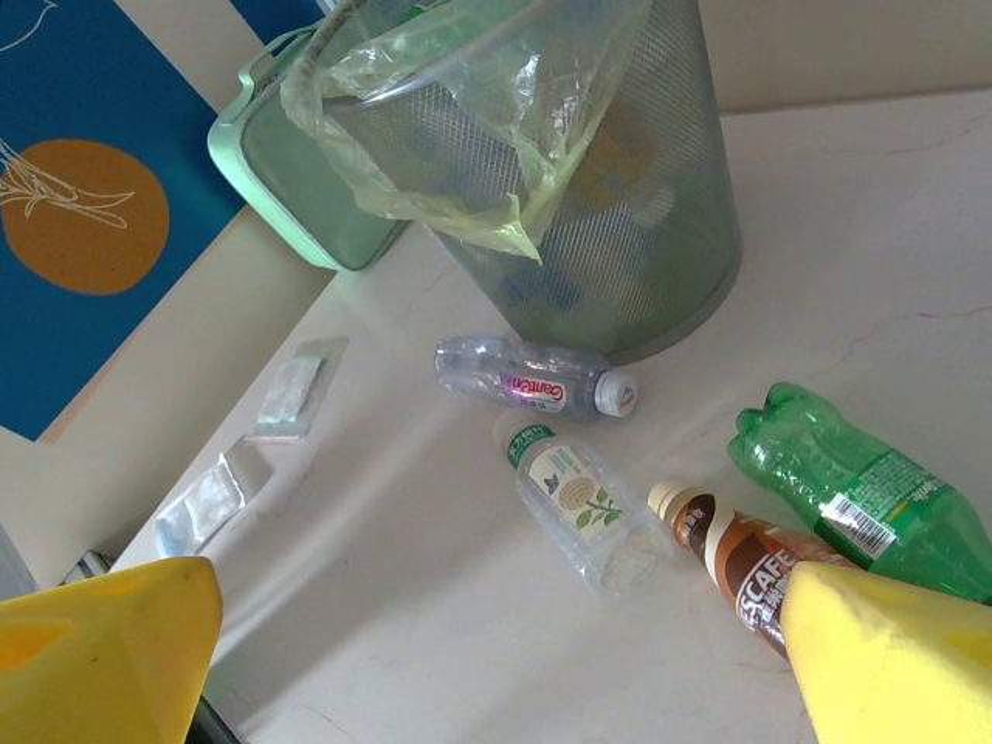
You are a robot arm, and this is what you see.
In a top-to-bottom list of what's in the photo, would the pink-labelled bottle located at (535, 377) be placed after the brown coffee bottle located at (737, 560)? no
If a banner gradually covered the image from the bottom up, which of the brown coffee bottle located at (737, 560) or the pink-labelled bottle located at (535, 377) would be hidden first? the brown coffee bottle
With x increasing rightward in the image, would sorting the list [the brown coffee bottle located at (737, 560), the pink-labelled bottle located at (535, 377)] by ascending x leave it unchanged? no
Adding atmospheric haze in post, where far objects fade toward gray, which of the green soda bottle located at (861, 482) or the pink-labelled bottle located at (535, 377) would fade more toward gray? the pink-labelled bottle
Suppose the pink-labelled bottle located at (535, 377) slid a tiny bit right within the picture. Would its on-screen distance from the brown coffee bottle located at (737, 560) grow? no
